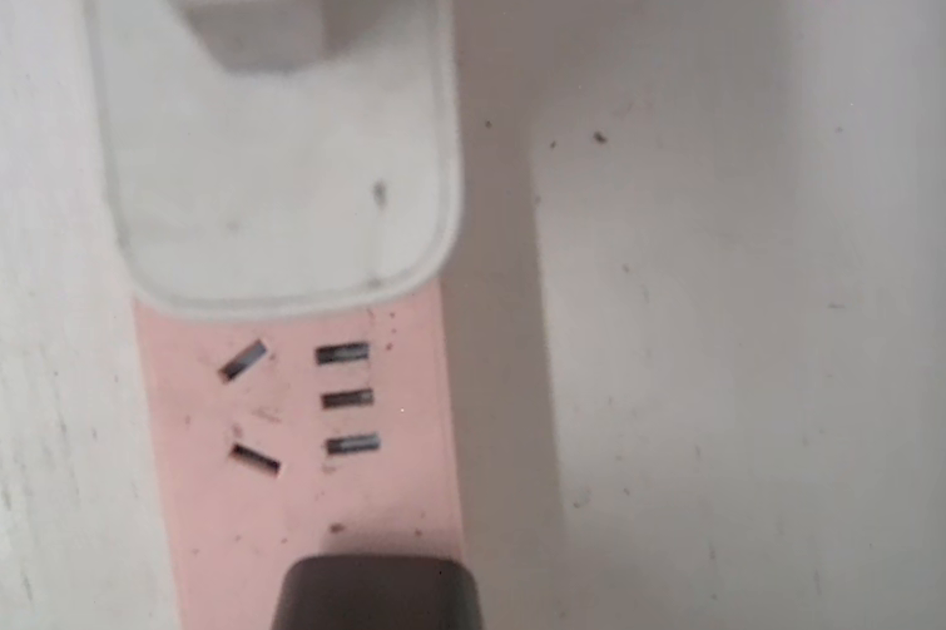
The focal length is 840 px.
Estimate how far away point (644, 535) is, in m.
0.155
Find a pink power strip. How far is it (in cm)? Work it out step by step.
Pixel: (298, 413)
Endpoints: (167, 525), (456, 485)
Apparent size = √((456 - 167)² + (525 - 485)²) = 292 px
Real size ≈ 4.3 cm
Depth = focal length · real size / apparent size = 840 · 4.3 / 292 = 12.4 cm
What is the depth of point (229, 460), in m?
0.123
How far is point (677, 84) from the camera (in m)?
0.143
